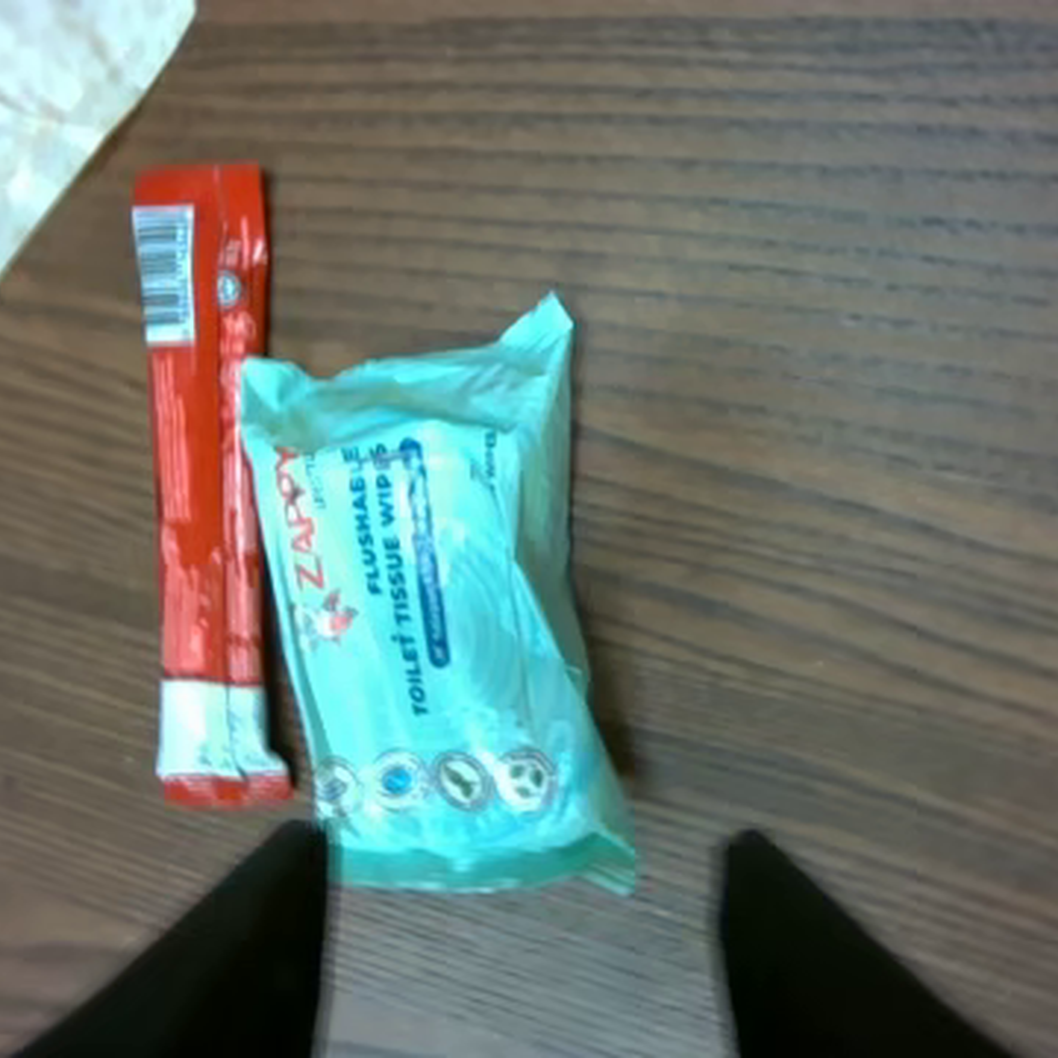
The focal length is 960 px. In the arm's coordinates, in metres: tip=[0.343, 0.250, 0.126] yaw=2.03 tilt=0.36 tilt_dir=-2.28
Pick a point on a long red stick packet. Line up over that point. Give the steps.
Long red stick packet: at (198, 218)
Going straight down, the gripper lands at: (615, 616)
Offset right in the image ≈ -0.099 m
Offset up in the image ≈ 0.093 m
Image right, in the arm's axes = (cos(yaw), sin(yaw)) = (cos(2.03), sin(2.03)) = (-0.443, 0.896)
Image up, in the arm's axes = (-sin(yaw), cos(yaw)) = (-0.896, -0.443)
Move = offset right × image right + offset up × image up = -0.099 × (-0.443, 0.896) + 0.093 × (-0.896, -0.443) = (-0.039, -0.130) m
Target = tip + move = (0.343, 0.250) + (-0.039, -0.130) = (0.304, 0.120) m
Distance to move = √((-0.039)² + (-0.130)²) = 0.136 m
Already lined up (within 0.02 m)? 0.136 ≥ 0.02, so no
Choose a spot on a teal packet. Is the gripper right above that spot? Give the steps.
Teal packet: at (407, 454)
Going straight down, the gripper lands at: (615, 616)
Offset right in the image ≈ -0.043 m
Offset up in the image ≈ 0.038 m
Image right, in the arm's axes = (cos(yaw), sin(yaw)) = (cos(2.03), sin(2.03)) = (-0.443, 0.896)
Image up, in the arm's axes = (-sin(yaw), cos(yaw)) = (-0.896, -0.443)
Move = offset right × image right + offset up × image up = -0.043 × (-0.443, 0.896) + 0.038 × (-0.896, -0.443) = (-0.015, -0.055) m
Target = tip + move = (0.343, 0.250) + (-0.015, -0.055) = (0.328, 0.195) m
Distance to move = √((-0.015)² + (-0.055)²) = 0.057 m
Lined up (within 0.02 m)? 0.057 ≥ 0.02, so no
